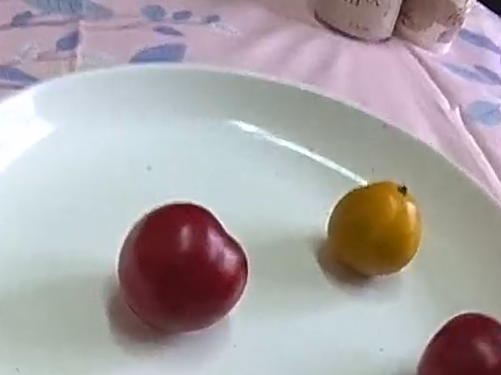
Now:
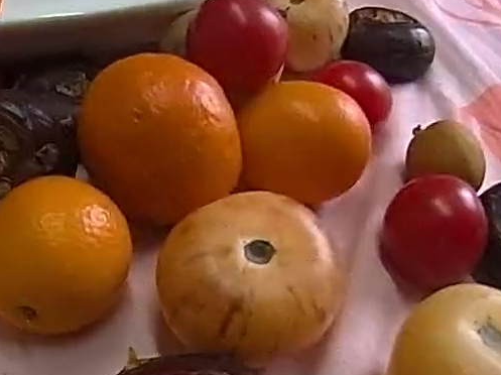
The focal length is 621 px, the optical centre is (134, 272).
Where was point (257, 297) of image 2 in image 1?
out of view
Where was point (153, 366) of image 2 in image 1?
out of view
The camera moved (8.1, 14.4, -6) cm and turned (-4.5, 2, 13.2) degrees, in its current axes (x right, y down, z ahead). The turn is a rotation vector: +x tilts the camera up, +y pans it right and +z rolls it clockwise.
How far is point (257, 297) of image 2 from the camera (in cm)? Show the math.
In image 1: out of view, so can't triangulate
Depth by eye ≈ 12.8 cm
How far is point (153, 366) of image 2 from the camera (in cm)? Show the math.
In image 1: out of view, so can't triangulate
Depth by eye ≈ 12.6 cm
